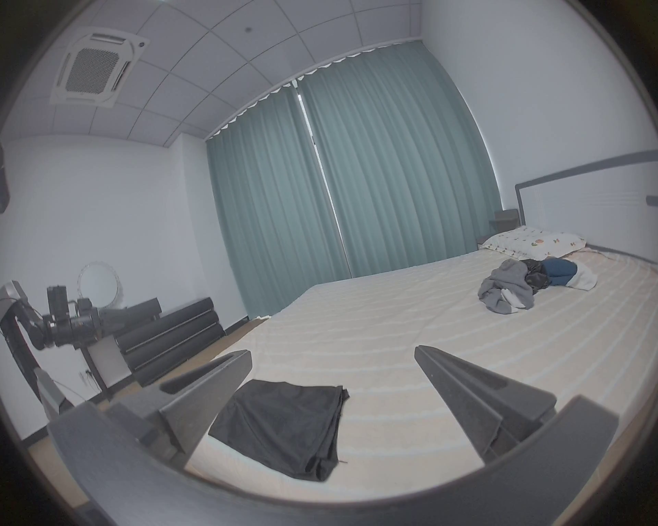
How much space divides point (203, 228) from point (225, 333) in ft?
4.648

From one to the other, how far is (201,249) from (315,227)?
151.0cm

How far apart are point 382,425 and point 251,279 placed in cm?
235.7

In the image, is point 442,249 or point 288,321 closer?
point 288,321

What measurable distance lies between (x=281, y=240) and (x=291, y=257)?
0.228 m

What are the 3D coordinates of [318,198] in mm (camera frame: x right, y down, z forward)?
(-107, -685, 1793)

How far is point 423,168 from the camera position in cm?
142.6

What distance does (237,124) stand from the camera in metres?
1.903

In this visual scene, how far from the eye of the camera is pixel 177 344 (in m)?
1.438

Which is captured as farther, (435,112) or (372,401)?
(435,112)

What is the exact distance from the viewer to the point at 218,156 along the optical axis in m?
2.095

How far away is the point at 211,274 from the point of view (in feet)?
6.738

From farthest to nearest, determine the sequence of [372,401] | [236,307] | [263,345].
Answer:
[236,307] > [263,345] > [372,401]

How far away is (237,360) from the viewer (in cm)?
8.0

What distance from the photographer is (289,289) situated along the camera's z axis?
214.2cm

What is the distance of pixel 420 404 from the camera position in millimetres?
277

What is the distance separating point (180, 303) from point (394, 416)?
260.8 centimetres

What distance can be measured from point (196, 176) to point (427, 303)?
2.956m

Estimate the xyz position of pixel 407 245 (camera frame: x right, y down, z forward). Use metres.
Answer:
(0.758, -0.177, 1.624)

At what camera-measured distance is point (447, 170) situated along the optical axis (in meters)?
1.360

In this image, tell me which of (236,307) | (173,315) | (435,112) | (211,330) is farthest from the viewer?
(236,307)

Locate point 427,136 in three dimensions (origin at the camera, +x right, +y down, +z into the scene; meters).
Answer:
(0.943, -1.218, 1.334)

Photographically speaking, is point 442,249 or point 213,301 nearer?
point 442,249
